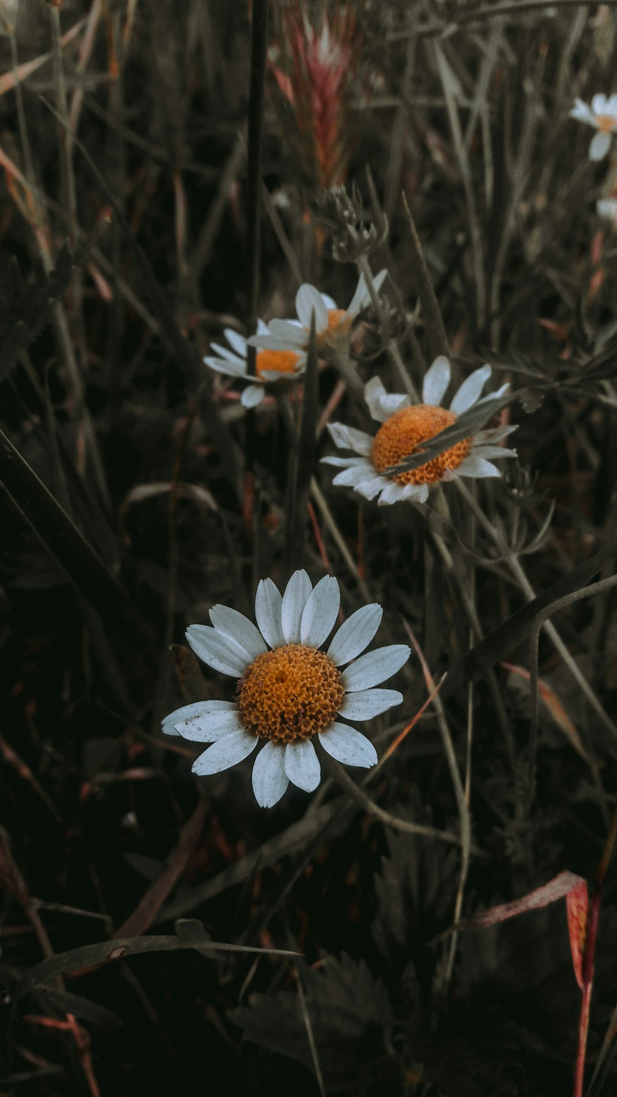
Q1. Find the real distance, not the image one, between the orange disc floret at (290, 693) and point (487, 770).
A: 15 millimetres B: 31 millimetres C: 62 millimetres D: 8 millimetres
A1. C

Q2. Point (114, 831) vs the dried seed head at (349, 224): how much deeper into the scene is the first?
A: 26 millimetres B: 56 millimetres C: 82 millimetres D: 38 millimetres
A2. D

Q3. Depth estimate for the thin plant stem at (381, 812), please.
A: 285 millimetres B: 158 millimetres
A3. B

